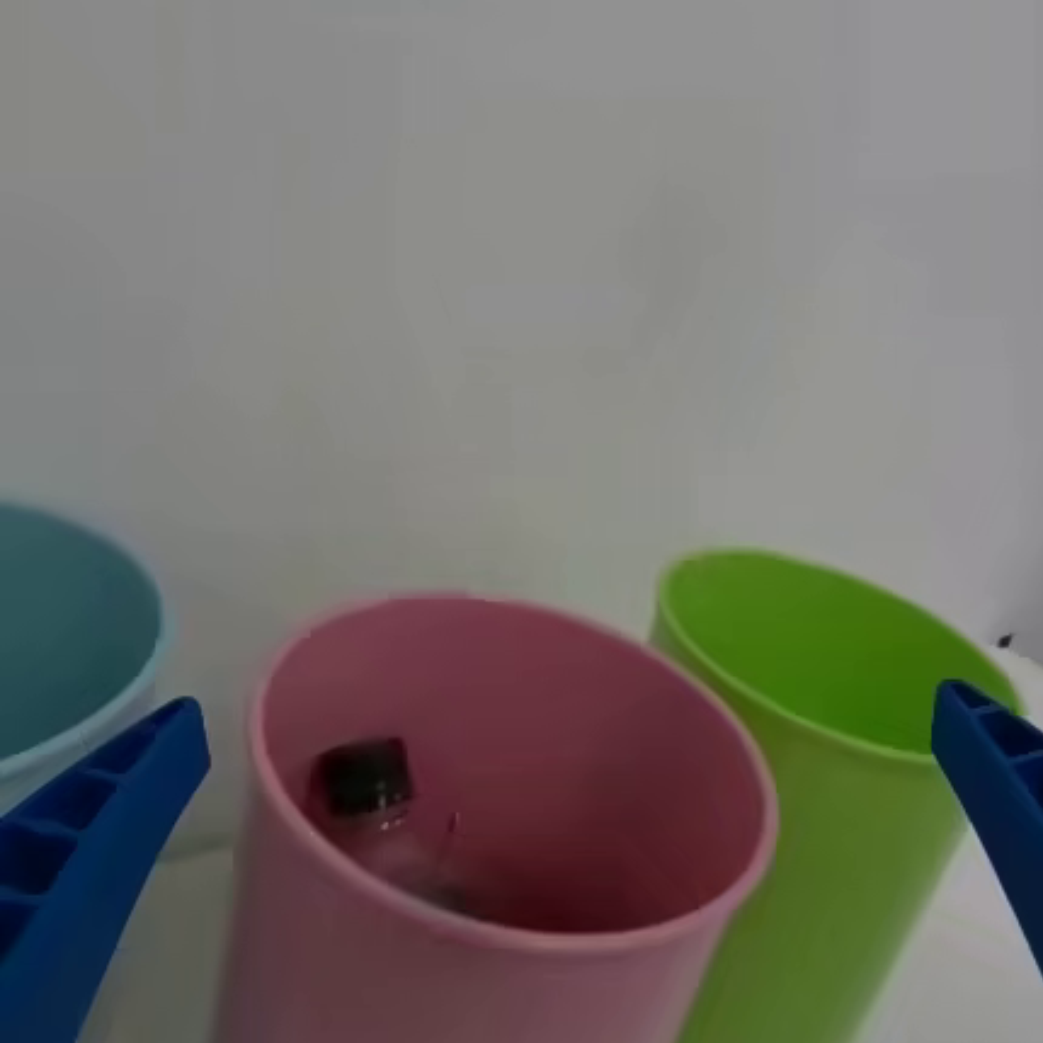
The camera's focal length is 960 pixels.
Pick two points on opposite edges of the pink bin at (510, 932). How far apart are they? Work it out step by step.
Real span ≈ 13.1 cm
Edge pixels: (238, 895), (707, 960)
Apparent span = sqrt((707 - 238)^2 + (960 - 895)^2) = 473 px
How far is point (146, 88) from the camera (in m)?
0.35
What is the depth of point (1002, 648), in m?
1.01
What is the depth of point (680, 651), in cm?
38.1
